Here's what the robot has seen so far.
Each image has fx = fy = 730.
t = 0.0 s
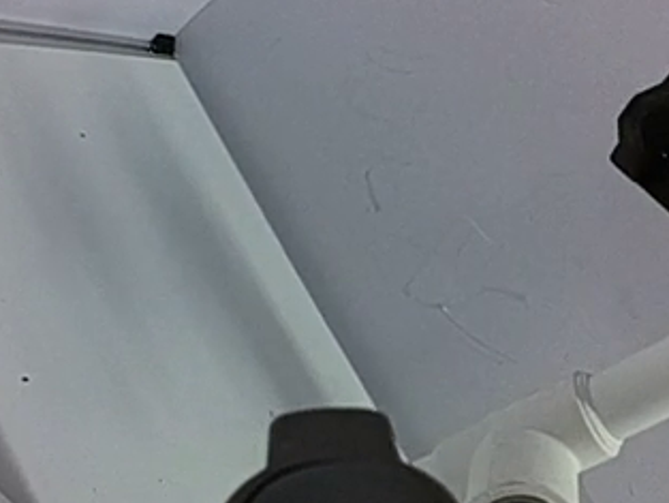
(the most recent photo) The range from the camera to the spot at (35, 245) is 52 cm.
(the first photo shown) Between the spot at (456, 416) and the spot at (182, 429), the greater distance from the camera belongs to the spot at (456, 416).
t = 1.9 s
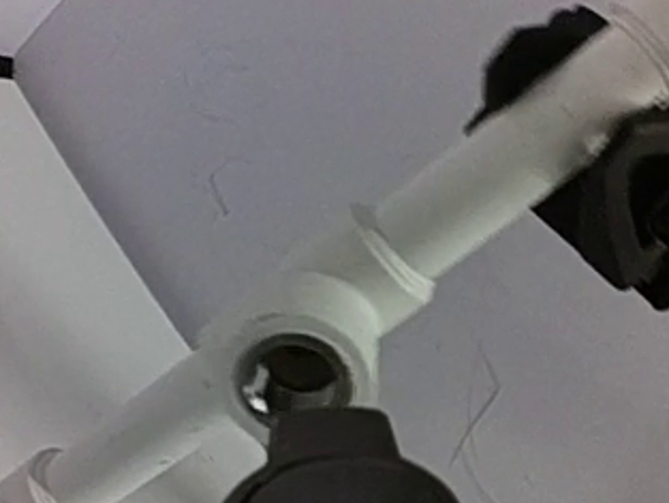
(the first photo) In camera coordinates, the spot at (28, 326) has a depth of 48 cm.
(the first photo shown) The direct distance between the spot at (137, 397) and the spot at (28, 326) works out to 10 cm.
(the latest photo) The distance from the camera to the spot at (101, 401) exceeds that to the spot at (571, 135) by 38 cm.
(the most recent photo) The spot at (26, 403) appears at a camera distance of 49 cm.
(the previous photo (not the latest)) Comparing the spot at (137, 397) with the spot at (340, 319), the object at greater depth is the spot at (340, 319).
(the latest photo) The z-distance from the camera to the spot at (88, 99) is 76 cm.
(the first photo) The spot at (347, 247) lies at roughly 78 cm from the camera.
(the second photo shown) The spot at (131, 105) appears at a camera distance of 74 cm.
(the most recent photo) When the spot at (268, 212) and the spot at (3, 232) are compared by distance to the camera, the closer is the spot at (3, 232).
